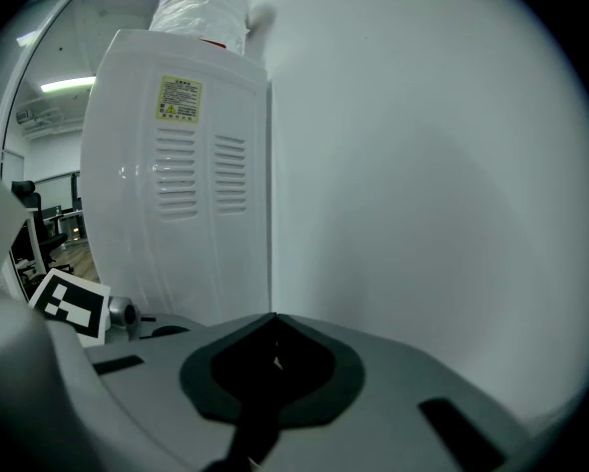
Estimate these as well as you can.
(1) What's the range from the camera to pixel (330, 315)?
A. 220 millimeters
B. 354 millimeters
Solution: A.
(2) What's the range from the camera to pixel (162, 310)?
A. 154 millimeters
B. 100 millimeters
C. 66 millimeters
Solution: A.
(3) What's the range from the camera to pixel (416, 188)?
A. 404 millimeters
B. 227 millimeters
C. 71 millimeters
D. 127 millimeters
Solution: D.
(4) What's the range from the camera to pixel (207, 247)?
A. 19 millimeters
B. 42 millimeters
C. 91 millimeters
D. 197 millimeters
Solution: D.
